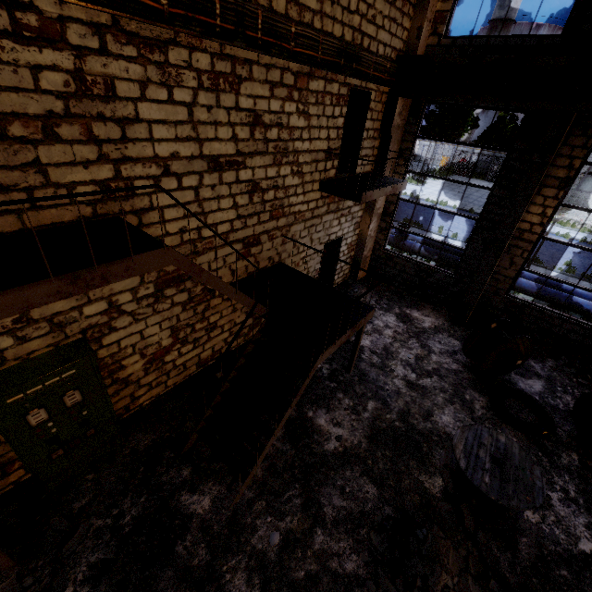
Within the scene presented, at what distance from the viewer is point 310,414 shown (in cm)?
692

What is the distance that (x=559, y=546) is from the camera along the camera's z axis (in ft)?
17.1

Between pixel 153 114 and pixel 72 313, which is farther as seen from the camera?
pixel 72 313

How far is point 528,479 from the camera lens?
540cm

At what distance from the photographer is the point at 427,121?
50.8 m

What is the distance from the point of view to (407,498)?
5.60 meters

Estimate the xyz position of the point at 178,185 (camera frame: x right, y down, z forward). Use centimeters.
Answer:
(-204, -193, 516)

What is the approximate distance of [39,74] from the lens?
3346 mm

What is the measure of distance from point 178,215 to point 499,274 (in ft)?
32.6

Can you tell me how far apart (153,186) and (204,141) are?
2.31 meters

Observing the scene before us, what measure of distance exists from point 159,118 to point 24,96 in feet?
5.18

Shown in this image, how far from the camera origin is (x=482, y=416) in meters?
7.36

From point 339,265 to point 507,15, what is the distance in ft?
325

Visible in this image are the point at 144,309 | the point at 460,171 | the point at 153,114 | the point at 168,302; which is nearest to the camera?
the point at 153,114

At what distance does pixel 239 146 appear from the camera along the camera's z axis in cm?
577

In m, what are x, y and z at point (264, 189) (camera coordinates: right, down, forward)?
(-0.73, -2.44, 6.75)

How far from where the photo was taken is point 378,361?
866 cm

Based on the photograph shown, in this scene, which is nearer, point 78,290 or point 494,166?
point 78,290

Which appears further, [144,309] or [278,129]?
[278,129]

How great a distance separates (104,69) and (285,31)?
3.39 m

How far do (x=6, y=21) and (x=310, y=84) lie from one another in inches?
202

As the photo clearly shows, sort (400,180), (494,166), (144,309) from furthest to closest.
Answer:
1. (494,166)
2. (400,180)
3. (144,309)

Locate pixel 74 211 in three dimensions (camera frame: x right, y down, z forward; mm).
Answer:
(-3099, -1184, 4141)
